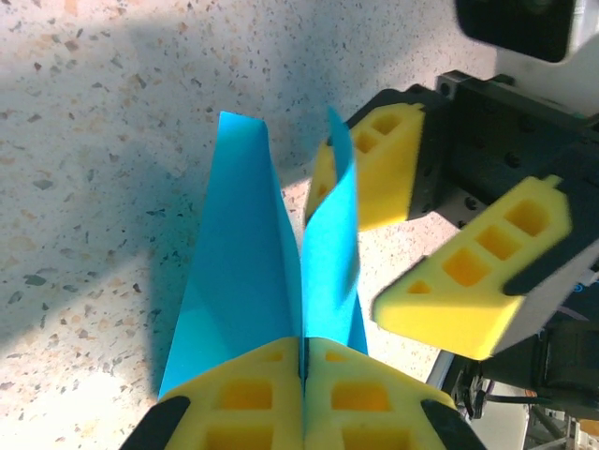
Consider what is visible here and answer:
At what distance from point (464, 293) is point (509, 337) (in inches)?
1.06

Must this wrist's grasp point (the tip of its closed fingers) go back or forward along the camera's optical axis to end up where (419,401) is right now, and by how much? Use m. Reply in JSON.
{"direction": "back", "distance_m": 0.032}

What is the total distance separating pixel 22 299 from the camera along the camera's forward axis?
97mm

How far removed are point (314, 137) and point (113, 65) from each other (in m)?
0.10

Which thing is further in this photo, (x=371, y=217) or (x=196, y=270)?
(x=371, y=217)

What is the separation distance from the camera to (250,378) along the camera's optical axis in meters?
0.07

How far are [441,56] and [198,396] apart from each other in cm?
35.7

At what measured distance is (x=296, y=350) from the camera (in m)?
0.08

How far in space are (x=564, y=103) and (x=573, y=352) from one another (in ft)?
1.05

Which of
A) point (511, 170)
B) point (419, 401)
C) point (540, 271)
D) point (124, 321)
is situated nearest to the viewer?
point (419, 401)

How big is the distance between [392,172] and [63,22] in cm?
12.0

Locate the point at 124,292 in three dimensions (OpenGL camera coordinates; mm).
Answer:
(-57, -22, -118)

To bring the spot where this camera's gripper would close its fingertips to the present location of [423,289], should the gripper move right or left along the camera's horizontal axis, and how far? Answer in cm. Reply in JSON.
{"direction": "right", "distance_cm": 3.5}

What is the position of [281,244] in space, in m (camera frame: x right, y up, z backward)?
(-0.007, -0.008, -0.142)

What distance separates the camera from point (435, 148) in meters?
0.15

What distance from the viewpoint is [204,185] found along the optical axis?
141 mm

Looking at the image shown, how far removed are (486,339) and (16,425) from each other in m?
0.13

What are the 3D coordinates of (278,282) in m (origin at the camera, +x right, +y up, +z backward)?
(-0.008, -0.023, -0.144)

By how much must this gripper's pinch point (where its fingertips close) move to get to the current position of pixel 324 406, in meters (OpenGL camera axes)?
(0.003, 0.004, 0.033)

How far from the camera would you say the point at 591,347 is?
346 mm

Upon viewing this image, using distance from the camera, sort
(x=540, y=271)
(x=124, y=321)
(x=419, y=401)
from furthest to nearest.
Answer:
(x=124, y=321) → (x=540, y=271) → (x=419, y=401)

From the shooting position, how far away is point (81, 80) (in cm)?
10.6

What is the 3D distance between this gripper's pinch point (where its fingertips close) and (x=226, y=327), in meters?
0.05

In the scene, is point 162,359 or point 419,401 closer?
point 419,401

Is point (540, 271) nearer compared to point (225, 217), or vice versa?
point (540, 271)

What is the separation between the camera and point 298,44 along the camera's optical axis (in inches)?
7.05

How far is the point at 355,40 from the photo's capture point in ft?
0.72
